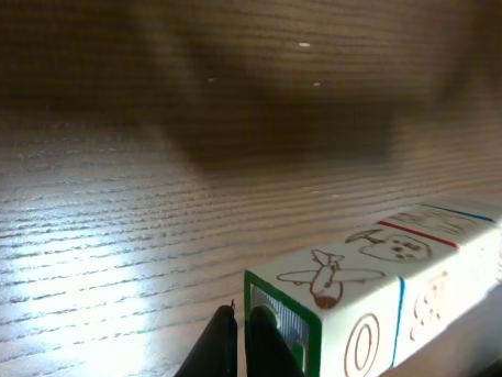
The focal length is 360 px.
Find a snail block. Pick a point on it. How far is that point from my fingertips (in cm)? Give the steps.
Where the fingertips would meet: at (238, 324), depth ≈ 9.5 cm
Snail block: at (363, 295), depth ≈ 8.3 cm
Forward = object depth - fingertip depth = 8.3 - 9.5 = -1.2 cm
Right of the fingertips ≈ 2.9 cm
Down from the fingertips ≈ -1.1 cm
Total distance = √(forward² + right² + down²) = √((-1.2)² + 2.9² + (-1.1)²) = 3.3 cm
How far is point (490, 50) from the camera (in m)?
0.209
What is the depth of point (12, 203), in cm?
11.6
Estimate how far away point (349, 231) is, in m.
0.202
